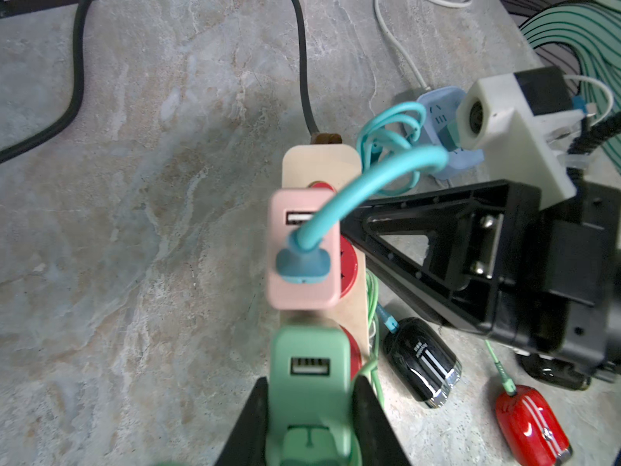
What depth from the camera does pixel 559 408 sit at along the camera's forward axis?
0.296 m

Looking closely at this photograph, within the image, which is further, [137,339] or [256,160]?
[256,160]

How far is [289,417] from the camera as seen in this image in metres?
0.079

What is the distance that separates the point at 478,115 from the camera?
0.160 metres

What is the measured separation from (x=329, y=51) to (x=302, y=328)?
34.7 cm

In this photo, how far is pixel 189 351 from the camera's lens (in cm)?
21.5

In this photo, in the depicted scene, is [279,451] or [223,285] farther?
[223,285]

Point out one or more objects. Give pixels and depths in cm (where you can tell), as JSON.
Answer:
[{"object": "green adapter", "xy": [306, 362], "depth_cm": 8.2}, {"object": "pink adapter", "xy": [302, 294], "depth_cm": 8.7}, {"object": "teal cable", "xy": [379, 178]}]

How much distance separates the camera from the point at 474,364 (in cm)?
28.1

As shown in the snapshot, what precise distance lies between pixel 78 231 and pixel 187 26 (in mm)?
228

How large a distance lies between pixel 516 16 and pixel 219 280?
69.3 cm

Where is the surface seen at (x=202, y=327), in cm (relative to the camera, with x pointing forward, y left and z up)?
(22.1, 9.2, -7.6)

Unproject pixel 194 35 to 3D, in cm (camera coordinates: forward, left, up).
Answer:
(28.7, 12.6, 20.0)

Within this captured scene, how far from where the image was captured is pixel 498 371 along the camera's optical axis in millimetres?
270

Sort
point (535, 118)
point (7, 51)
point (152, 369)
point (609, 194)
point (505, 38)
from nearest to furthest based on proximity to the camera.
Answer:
point (609, 194), point (535, 118), point (152, 369), point (7, 51), point (505, 38)

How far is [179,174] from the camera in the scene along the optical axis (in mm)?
248

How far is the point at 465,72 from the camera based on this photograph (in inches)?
15.36

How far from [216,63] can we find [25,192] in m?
0.205
